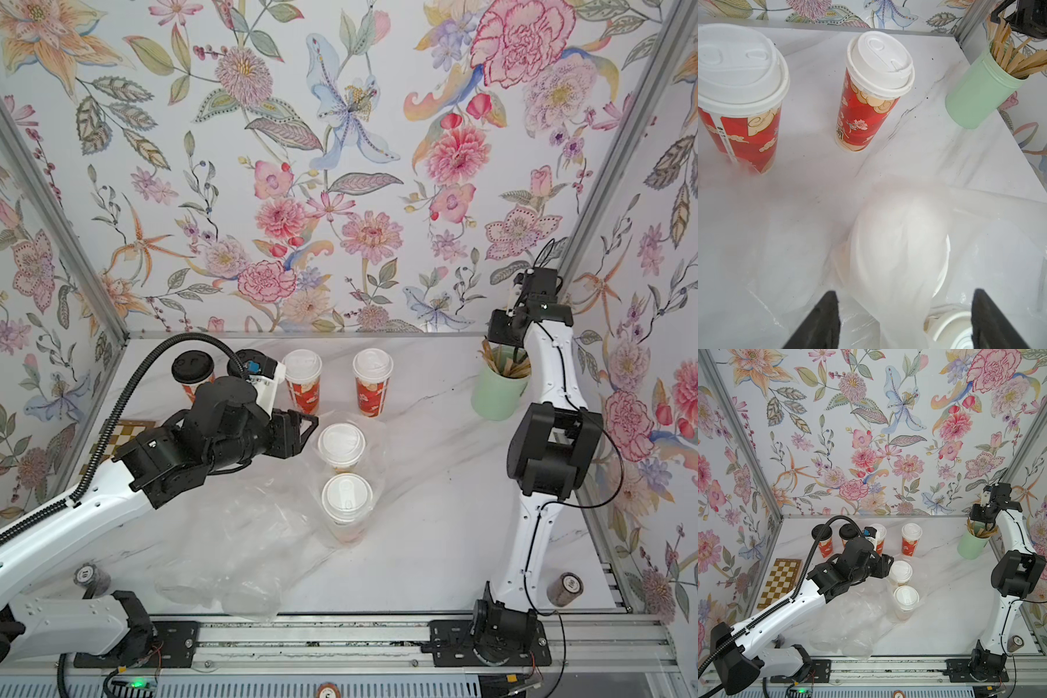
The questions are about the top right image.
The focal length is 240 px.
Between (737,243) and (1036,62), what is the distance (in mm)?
547

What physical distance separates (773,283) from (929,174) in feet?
0.981

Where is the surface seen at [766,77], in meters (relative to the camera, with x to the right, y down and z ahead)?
(-0.091, -0.080, 0.226)

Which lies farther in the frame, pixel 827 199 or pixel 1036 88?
pixel 1036 88

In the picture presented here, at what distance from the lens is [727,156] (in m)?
0.310

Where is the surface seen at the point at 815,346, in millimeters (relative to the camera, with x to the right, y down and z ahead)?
(-16, 47, 75)

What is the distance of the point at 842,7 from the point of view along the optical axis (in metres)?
0.550

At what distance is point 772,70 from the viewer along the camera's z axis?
0.229 metres

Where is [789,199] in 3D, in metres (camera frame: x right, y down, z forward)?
(-0.114, 0.034, 0.371)

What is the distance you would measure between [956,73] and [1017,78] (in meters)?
0.197

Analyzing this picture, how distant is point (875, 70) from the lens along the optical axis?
10.65 inches

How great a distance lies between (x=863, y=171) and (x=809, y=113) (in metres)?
0.130

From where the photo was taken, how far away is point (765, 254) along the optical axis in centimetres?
33.6

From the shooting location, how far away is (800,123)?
423 mm

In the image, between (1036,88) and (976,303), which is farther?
(1036,88)

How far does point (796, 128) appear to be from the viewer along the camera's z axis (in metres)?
0.418

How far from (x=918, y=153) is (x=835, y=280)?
0.258 m

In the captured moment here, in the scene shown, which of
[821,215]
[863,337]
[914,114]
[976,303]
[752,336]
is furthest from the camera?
[914,114]

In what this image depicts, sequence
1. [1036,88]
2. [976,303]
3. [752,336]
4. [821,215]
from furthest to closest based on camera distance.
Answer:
[1036,88] → [821,215] → [752,336] → [976,303]

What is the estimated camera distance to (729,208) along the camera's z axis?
0.345 meters

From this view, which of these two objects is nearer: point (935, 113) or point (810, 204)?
point (810, 204)

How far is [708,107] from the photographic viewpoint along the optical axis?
0.217 meters
